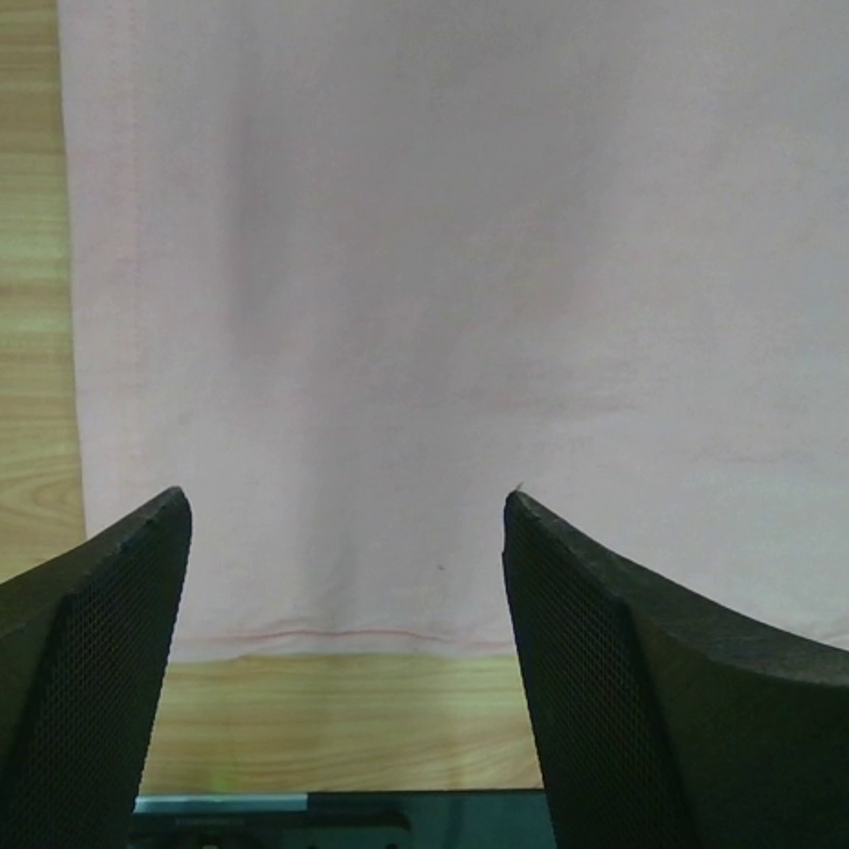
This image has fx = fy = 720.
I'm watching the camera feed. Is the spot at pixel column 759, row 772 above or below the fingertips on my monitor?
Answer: below
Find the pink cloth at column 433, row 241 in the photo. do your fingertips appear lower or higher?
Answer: lower
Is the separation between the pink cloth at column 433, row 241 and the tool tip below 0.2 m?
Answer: yes
